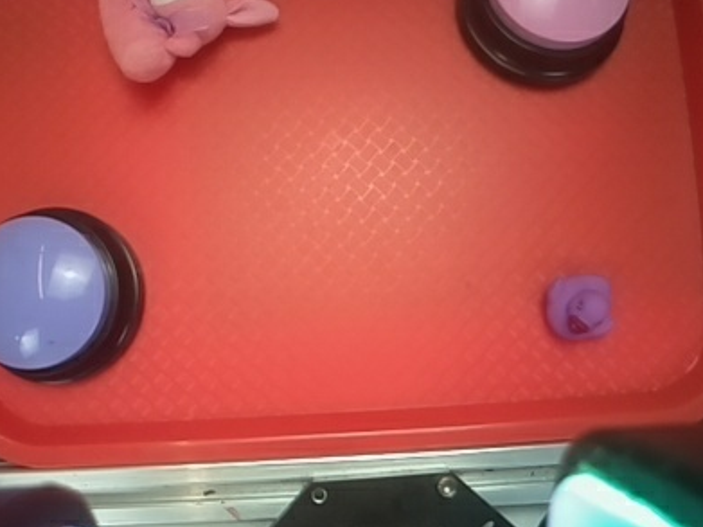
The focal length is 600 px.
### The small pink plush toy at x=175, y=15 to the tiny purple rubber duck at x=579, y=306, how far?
Around 23.6 cm

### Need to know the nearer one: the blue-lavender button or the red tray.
The blue-lavender button

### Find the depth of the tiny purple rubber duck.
Around 28.0 cm

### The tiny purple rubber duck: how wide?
Around 3.0 cm

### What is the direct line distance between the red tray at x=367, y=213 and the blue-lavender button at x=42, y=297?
Around 15.6 cm

